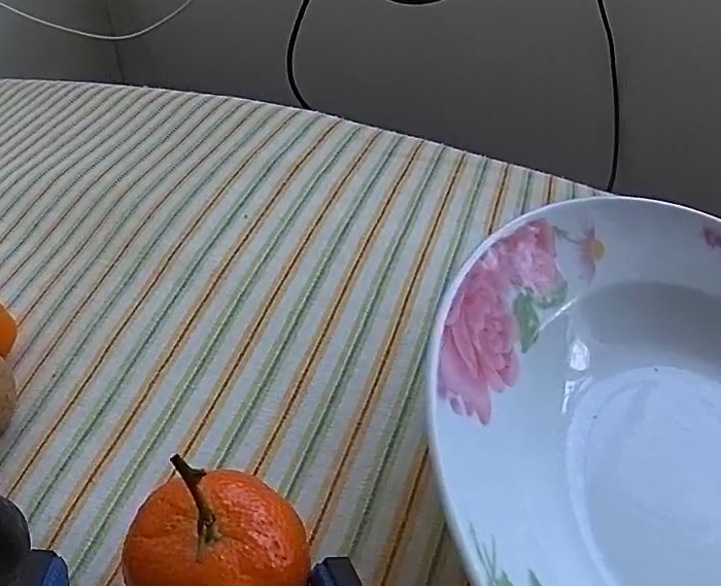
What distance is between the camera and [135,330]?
0.18 m

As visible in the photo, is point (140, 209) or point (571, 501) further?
point (140, 209)

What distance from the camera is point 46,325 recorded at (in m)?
0.18

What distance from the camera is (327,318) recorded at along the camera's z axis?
188 mm

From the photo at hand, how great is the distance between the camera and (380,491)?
0.15 metres

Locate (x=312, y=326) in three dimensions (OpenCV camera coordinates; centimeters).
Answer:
(-1.4, 1.0, 18.5)

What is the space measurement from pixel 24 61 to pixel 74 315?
35.2cm

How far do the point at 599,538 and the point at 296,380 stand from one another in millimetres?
90

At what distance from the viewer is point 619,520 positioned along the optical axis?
0.14m

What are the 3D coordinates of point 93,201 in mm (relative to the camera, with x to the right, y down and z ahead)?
(-101, -38, 229)

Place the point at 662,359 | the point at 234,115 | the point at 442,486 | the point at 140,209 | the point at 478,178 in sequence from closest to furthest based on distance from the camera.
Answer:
1. the point at 442,486
2. the point at 662,359
3. the point at 140,209
4. the point at 478,178
5. the point at 234,115

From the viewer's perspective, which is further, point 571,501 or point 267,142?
point 267,142

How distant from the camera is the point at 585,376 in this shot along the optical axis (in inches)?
6.68

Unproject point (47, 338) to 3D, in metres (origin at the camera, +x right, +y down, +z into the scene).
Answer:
(-0.094, 0.012, 0.176)

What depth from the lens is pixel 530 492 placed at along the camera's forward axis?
0.13m

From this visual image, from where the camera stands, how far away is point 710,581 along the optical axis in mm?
133

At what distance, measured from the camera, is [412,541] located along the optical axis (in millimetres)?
138

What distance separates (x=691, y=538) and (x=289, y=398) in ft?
0.38

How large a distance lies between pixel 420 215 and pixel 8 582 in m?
0.18

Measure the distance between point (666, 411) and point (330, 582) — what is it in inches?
4.65

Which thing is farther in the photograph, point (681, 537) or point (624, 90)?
point (624, 90)

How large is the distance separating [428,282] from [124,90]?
205 mm

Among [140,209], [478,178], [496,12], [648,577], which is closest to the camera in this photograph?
[648,577]
